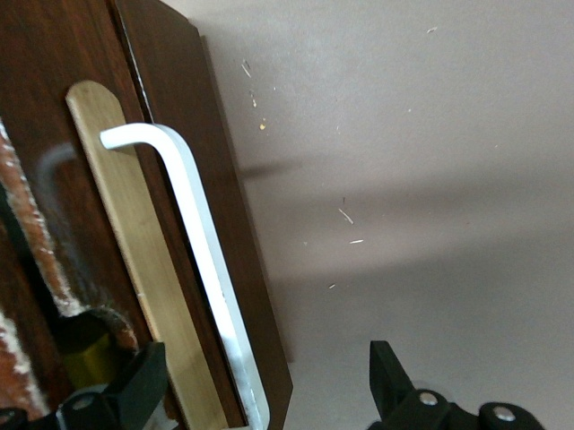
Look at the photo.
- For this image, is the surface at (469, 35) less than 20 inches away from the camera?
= yes
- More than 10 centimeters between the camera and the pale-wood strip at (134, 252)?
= yes
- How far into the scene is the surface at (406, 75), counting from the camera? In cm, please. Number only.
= 25.3
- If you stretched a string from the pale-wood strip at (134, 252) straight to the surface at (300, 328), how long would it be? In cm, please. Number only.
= 21.4
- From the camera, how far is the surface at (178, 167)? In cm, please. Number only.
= 14.5
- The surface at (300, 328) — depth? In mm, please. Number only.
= 324
